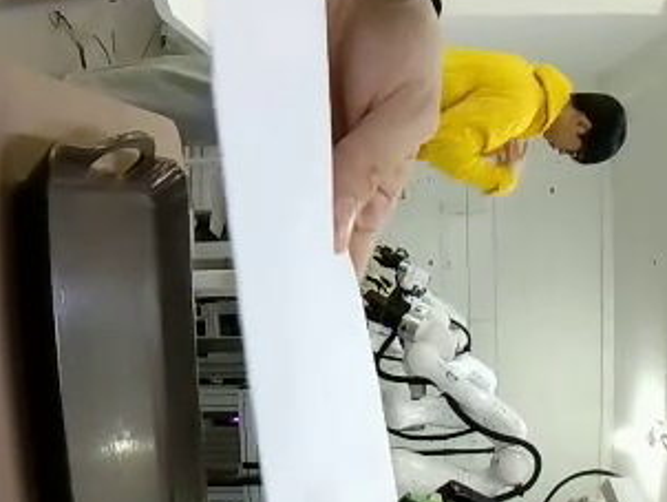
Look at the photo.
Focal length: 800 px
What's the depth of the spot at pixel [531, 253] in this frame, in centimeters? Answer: approximately 525.1 centimeters
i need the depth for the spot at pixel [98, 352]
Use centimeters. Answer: approximately 53.0 centimeters
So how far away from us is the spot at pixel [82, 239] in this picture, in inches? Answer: approximately 20.3 inches
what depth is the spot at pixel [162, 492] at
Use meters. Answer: approximately 0.650 meters
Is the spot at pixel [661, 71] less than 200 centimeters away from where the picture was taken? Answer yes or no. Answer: no
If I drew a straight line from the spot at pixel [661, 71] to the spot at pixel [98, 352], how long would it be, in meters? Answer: approximately 4.262 meters
